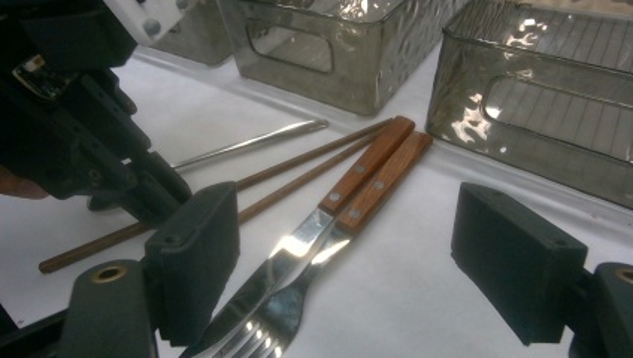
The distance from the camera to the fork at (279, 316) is 16.1 cm.
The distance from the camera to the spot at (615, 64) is 27.5 cm.
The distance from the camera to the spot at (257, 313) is 16.4 cm.
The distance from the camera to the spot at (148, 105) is 30.2 cm.
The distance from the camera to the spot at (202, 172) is 23.7 cm.
